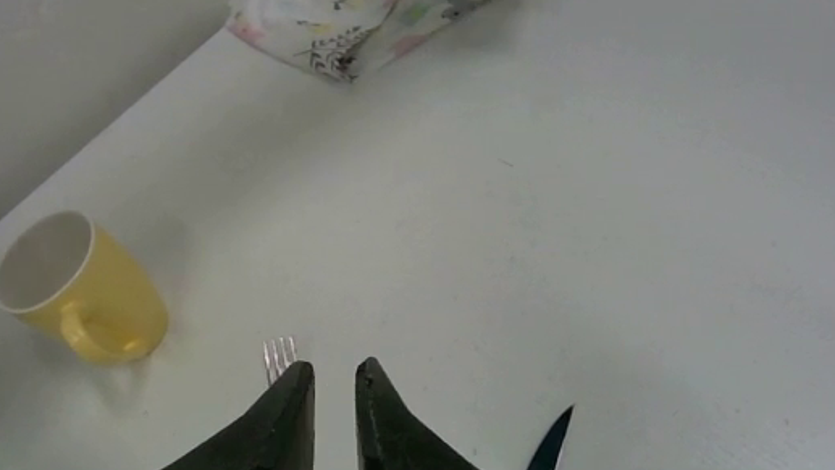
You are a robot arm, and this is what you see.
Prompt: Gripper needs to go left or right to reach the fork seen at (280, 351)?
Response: left

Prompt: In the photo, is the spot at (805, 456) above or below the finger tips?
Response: below

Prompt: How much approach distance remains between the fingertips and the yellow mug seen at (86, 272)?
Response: 18.8 centimeters

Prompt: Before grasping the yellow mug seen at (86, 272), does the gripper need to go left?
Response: yes

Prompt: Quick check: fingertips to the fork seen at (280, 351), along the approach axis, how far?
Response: 16.7 centimeters

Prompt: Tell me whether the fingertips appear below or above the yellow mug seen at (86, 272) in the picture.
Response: below

